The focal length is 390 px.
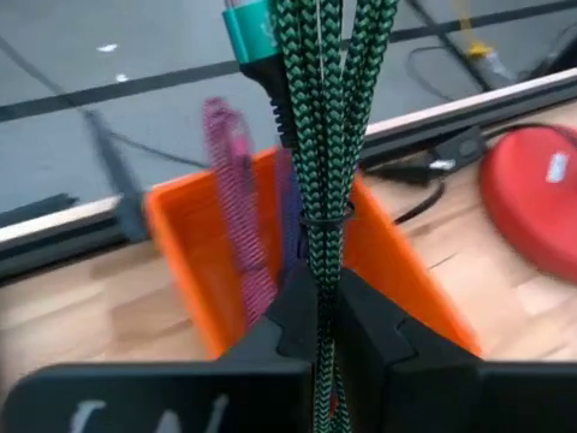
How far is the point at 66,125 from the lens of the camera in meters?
1.32

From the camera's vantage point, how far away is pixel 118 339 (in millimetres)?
230

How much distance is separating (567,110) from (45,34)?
177.7 cm

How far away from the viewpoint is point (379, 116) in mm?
1541

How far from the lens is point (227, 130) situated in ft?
0.62

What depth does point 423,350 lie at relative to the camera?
62mm

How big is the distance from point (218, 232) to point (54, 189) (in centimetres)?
116.7

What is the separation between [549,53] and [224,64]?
64.22 inches

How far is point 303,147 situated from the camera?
87 mm

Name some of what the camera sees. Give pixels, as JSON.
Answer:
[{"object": "green braided USB cable", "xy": [323, 158]}]

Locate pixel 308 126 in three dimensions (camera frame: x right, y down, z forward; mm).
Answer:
(4, -20, 85)

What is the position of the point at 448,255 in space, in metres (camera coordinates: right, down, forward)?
(0.120, 0.029, 0.290)

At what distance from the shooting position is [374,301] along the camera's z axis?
0.270ft

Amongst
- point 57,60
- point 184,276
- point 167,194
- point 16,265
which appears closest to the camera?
point 184,276

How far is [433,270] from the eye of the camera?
28.3 cm

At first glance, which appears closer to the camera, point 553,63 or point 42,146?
point 553,63

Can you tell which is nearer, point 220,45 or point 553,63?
point 553,63

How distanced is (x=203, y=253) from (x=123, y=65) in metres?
1.49
